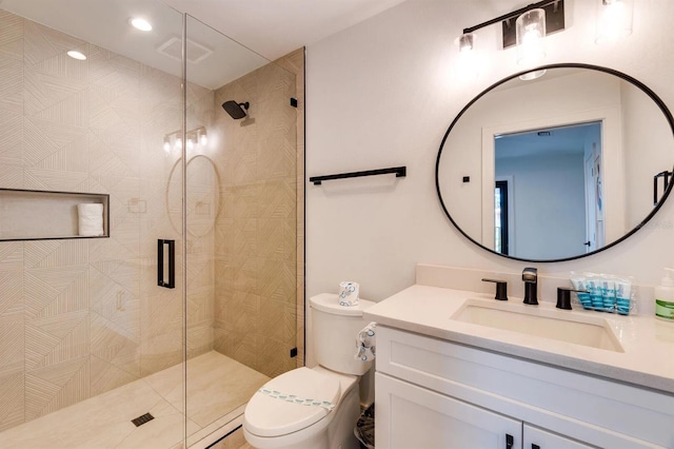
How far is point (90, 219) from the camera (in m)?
1.863
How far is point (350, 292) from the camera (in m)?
1.544
